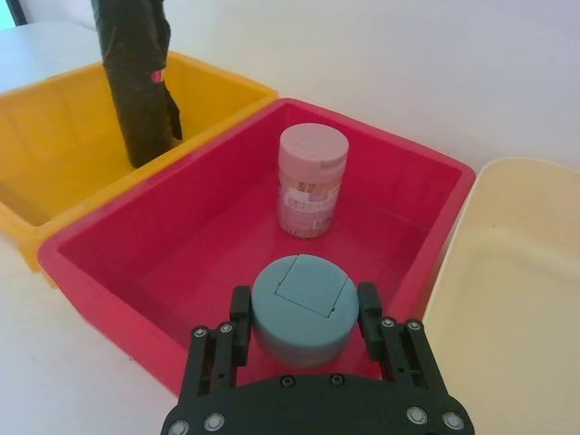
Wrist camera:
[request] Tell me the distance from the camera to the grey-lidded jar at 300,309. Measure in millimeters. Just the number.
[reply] 166
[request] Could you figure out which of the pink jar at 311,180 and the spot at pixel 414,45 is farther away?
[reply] spot at pixel 414,45
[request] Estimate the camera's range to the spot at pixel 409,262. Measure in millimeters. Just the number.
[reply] 291
